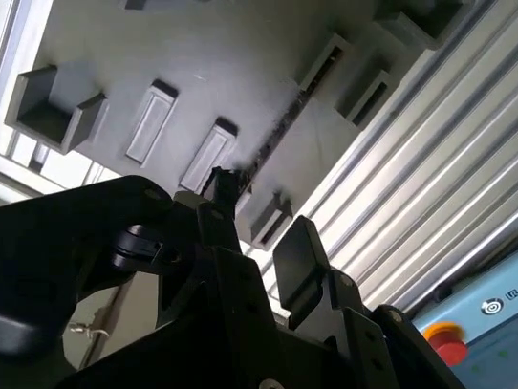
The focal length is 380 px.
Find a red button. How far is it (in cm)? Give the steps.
Position in the image: (448, 344)
Edges: (439, 332), (461, 361)
Apparent size = √((461 − 439)² + (361 − 332)²) = 36 px
Actual size ≈ 3.0 cm
Distance = focal length × actual size / apparent size = 380 × 3.0 / 36 = 31.7 cm
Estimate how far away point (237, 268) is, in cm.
8.9
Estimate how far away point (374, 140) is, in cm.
27.3
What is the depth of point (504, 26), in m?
0.236
